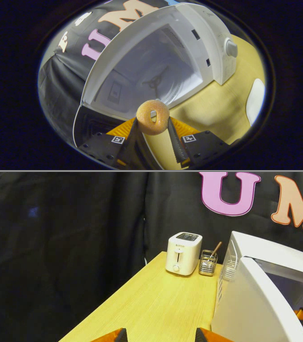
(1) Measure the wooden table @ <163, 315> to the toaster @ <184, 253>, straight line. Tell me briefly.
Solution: The direct distance between the wooden table @ <163, 315> and the toaster @ <184, 253> works out to 29.0 cm.
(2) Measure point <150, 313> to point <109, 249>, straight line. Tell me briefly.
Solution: The direct distance between point <150, 313> and point <109, 249> works out to 40.8 cm.
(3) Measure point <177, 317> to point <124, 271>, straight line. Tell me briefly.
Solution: The direct distance between point <177, 317> and point <124, 271> works out to 51.6 cm.
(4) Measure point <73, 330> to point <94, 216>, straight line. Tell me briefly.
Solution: The direct distance between point <73, 330> and point <94, 216> works out to 47.0 cm.
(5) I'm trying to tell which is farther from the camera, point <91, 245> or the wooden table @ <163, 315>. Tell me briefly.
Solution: Of point <91, 245> and the wooden table @ <163, 315>, the more remote from the camera is point <91, 245>.
